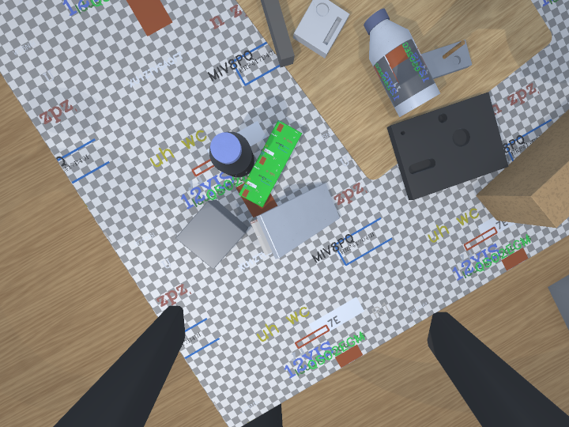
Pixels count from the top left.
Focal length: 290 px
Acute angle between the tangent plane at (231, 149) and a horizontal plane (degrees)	0
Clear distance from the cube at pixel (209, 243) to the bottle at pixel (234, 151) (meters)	0.040
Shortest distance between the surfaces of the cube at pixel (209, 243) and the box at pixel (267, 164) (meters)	0.028
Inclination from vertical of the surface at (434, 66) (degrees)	90
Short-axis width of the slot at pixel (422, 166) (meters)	0.014
